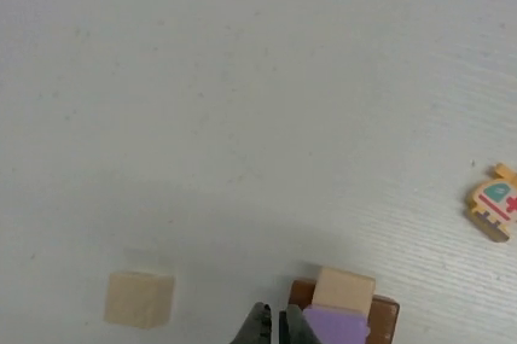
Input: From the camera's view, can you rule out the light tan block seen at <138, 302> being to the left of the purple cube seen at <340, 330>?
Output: No.
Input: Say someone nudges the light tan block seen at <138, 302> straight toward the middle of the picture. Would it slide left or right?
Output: Right.
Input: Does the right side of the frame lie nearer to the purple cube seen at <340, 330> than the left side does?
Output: Yes.
